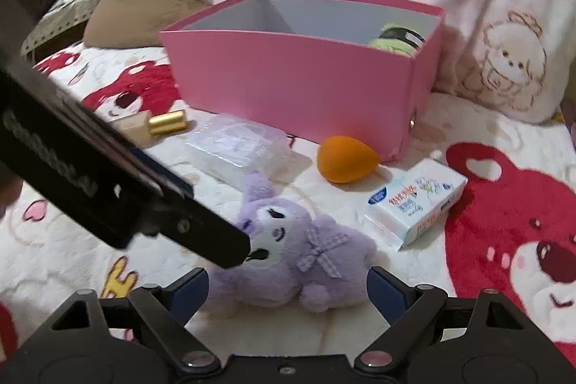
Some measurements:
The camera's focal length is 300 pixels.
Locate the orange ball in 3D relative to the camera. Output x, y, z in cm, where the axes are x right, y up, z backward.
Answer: (4.7, 3.4, -23.6)
